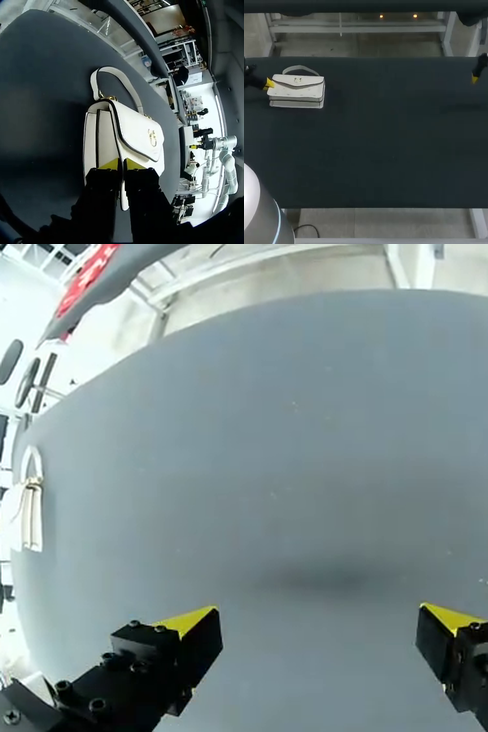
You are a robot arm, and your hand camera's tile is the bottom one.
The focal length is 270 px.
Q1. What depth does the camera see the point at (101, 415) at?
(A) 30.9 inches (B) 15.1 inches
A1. B

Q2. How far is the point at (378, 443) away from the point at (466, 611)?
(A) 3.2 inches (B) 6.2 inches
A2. B

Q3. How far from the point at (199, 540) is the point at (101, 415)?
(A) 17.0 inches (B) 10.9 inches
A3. B

